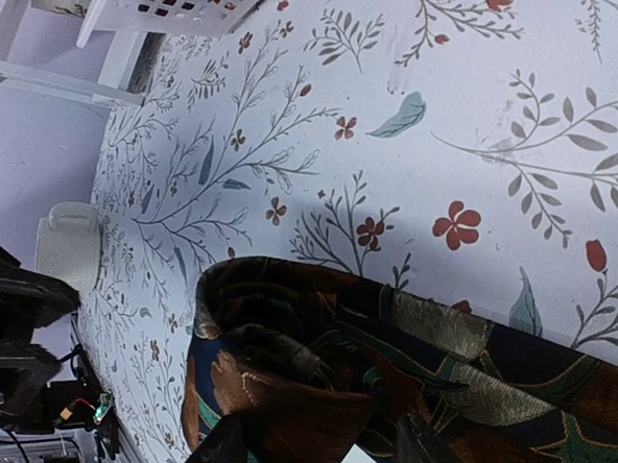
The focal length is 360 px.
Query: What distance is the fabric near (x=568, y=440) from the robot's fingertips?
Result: Approximately 7.3 centimeters.
